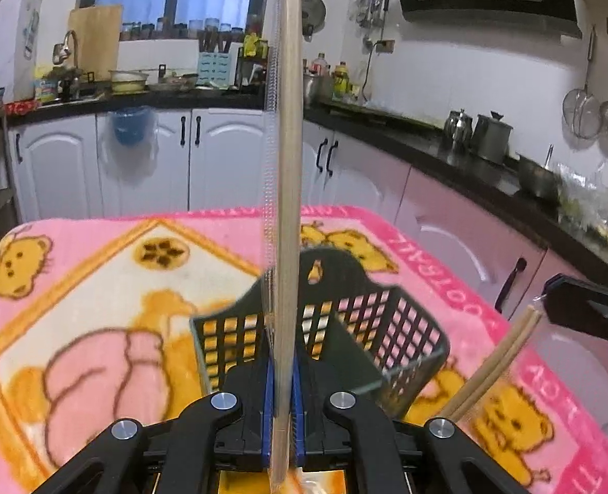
Looking at this photo, what's the depth of the spot at column 172, row 116 (cm)? Tell me briefly. -> Maybe 116.6 cm.
Give the pixel coordinates of the pink cartoon blanket. -> column 70, row 323
Could you estimate how far the spot at column 154, row 124 is from the camera (cm)? Tell me briefly. -> Roughly 114.3 cm from the viewpoint.
